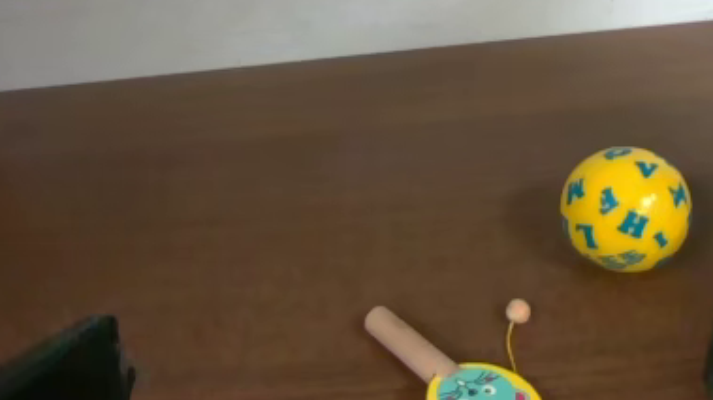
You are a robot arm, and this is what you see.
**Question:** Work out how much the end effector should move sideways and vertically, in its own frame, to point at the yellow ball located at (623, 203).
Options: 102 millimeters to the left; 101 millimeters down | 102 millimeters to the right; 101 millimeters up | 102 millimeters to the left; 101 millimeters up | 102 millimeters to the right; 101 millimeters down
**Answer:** 102 millimeters to the right; 101 millimeters down

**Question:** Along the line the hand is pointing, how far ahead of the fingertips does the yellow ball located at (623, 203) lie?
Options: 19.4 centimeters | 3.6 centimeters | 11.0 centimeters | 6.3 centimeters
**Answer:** 19.4 centimeters

